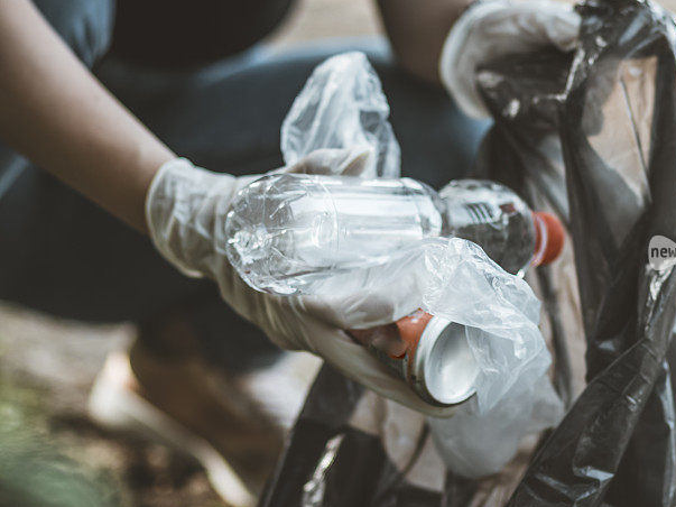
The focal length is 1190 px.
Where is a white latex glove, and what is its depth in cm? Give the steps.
Pixel: (278, 317)
Opposite edges: (157, 174), (448, 414)
Apparent span = √((448 − 157)² + (414 − 174)²) = 377 px
Real span ≈ 21.9 cm
Distance = focal length × real span ÷ apparent span = 1190 × 21.9 ÷ 377 = 69.1 cm
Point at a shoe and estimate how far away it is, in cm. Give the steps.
Pixel: (204, 411)
Opposite edges: (94, 386), (285, 431)
Apparent span = √((285 − 94)² + (431 − 386)²) = 196 px
Real span ≈ 16.9 cm
Distance = focal length × real span ÷ apparent span = 1190 × 16.9 ÷ 196 = 102.6 cm
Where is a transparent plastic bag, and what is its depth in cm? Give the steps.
Pixel: (423, 277)
Opposite edges: (302, 92), (524, 435)
Apparent span = √((524 − 302)² + (435 − 92)²) = 409 px
Real span ≈ 22.2 cm
Distance = focal length × real span ÷ apparent span = 1190 × 22.2 ÷ 409 = 64.6 cm
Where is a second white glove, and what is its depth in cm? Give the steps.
Pixel: (500, 40)
Opposite edges: (440, 75), (567, 3)
Apparent span = √((567 − 440)² + (75 − 3)²) = 146 px
Real span ≈ 9.8 cm
Distance = focal length × real span ÷ apparent span = 1190 × 9.8 ÷ 146 = 79.9 cm
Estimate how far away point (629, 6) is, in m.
0.681
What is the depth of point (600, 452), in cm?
62.7
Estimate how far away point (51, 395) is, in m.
1.119
